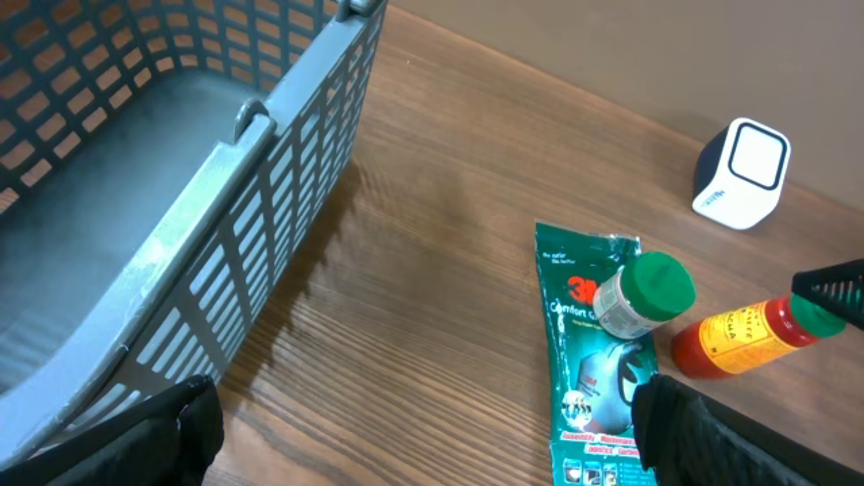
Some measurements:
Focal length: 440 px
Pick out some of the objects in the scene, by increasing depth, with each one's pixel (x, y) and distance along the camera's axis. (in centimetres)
bottle with green cap: [821, 304], 32.0 cm
bottle with green cap: [652, 289], 41.4 cm
green glove package: [594, 373], 44.0 cm
gray plastic basket: [164, 164], 45.3 cm
white and black device: [740, 173], 57.0 cm

